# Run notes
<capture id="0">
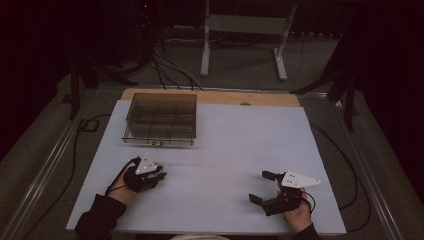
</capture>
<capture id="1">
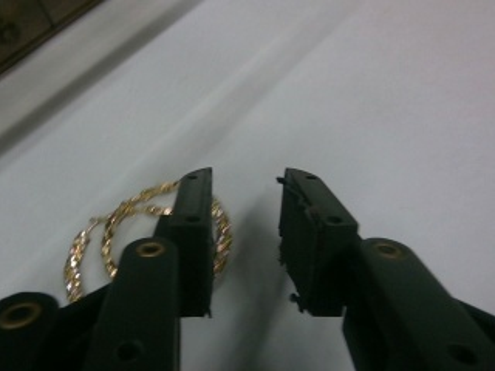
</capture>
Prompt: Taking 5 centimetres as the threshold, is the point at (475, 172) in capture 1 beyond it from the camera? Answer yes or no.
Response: yes

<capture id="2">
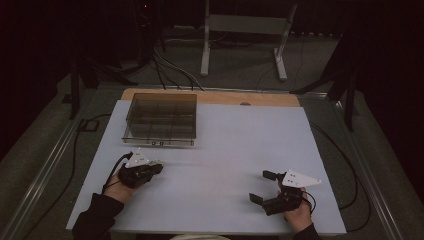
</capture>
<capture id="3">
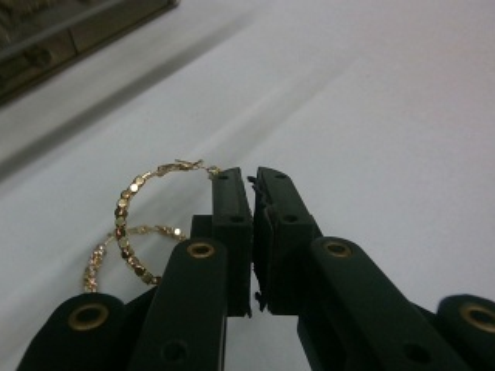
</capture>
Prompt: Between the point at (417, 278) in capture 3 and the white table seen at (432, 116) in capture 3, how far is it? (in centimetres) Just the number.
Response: 9.6

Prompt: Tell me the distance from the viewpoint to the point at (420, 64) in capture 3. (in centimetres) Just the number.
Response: 21.4

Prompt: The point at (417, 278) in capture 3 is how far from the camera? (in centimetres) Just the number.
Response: 14.1

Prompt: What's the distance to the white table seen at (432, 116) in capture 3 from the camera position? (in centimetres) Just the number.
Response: 19.1

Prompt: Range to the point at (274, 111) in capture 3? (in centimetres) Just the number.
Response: 18.1

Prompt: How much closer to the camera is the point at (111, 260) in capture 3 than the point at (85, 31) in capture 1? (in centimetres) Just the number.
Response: 4.1

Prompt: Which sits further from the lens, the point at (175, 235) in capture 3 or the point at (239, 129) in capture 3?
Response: point at (239, 129) in capture 3

